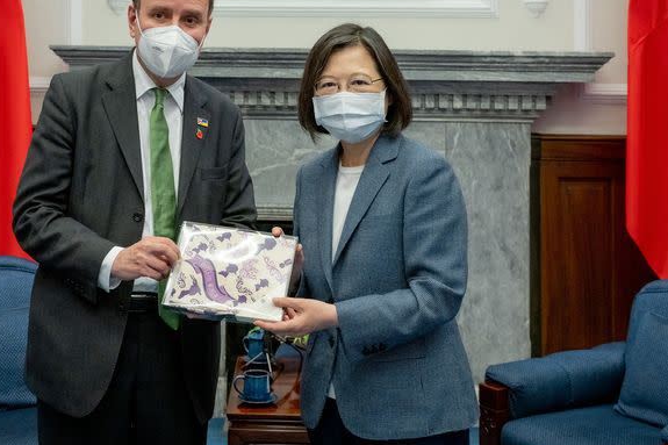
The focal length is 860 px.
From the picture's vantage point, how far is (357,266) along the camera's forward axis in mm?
1640

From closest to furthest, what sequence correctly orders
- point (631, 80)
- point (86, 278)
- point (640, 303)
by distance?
point (86, 278) → point (640, 303) → point (631, 80)

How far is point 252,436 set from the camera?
103 inches

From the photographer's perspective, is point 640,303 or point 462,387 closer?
point 462,387

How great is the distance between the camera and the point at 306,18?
4.16m

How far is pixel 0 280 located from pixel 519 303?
7.75 ft

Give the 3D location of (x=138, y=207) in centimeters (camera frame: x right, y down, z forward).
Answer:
(-38, -3, 165)

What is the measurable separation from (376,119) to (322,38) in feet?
0.68

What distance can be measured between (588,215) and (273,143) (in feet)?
5.17

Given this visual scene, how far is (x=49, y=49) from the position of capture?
414 cm

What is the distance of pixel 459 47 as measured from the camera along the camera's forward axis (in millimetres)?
4198

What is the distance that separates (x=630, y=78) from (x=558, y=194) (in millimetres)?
669

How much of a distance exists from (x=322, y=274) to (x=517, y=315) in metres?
2.67

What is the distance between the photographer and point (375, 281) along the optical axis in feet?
5.39

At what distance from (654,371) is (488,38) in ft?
6.24

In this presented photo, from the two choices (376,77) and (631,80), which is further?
(631,80)

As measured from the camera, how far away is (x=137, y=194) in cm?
165

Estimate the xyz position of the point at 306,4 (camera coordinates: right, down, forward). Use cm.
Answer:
(-14, -106, 415)

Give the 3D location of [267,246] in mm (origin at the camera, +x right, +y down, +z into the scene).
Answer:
(-126, 46, 1633)

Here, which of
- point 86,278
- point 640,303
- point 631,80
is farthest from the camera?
point 631,80

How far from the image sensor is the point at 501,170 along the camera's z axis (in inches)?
163

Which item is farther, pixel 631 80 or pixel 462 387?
pixel 631 80

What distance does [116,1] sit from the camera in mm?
4107
